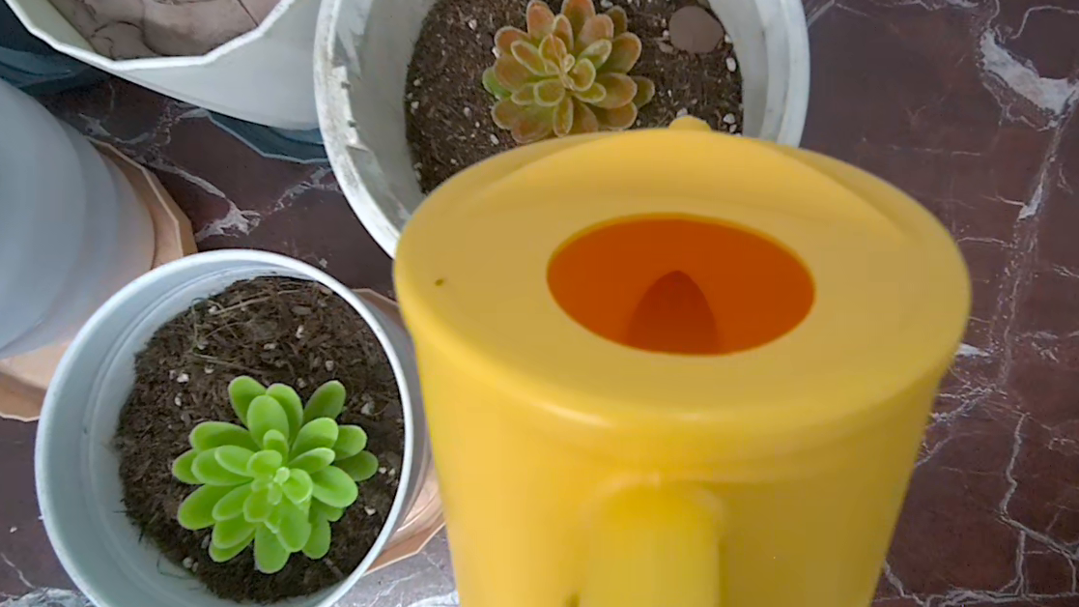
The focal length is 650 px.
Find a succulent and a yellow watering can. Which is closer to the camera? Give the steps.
Succulent: pixel (280, 468), depth ≈ 23.4 cm
Yellow watering can: pixel (661, 448), depth ≈ 7.5 cm
Comparison: 7.5 < 23.4
Closer: yellow watering can
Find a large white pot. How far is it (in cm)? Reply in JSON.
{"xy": [248, 77], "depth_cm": 25.3}
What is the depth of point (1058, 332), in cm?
36.8
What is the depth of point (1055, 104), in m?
0.38
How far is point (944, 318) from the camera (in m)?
0.09
